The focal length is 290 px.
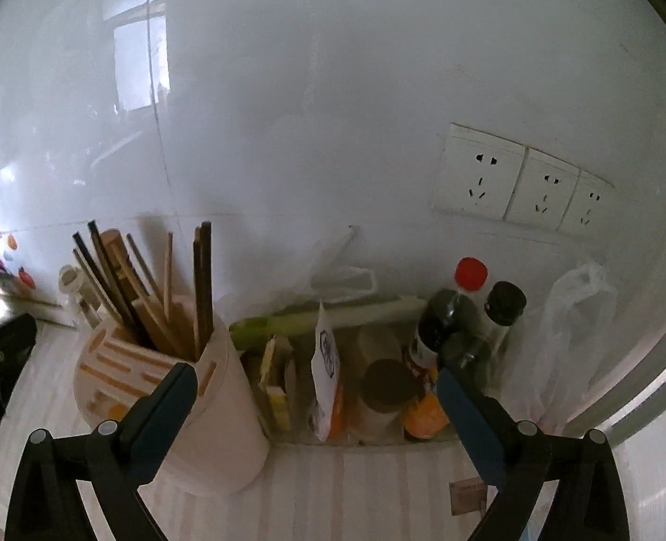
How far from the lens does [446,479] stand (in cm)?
25.7

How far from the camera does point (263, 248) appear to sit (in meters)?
0.262

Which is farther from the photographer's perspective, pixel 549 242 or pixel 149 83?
pixel 549 242

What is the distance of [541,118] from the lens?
168mm

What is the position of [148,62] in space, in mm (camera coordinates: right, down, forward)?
(-138, -163, 146)

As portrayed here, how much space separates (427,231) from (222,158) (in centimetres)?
18.2

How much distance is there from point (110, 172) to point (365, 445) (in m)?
0.400

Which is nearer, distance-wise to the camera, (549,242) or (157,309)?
(157,309)

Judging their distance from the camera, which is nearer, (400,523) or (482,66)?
(482,66)

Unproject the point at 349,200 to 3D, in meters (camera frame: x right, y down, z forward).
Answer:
(0.014, -0.056, 0.229)

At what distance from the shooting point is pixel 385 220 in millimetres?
240

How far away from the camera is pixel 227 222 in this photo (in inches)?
9.62

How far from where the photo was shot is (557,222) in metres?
0.227

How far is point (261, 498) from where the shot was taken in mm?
236

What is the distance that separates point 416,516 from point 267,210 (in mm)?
354

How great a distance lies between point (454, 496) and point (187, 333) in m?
0.335

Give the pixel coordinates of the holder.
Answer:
(206,434)

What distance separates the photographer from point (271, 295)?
29.7 cm
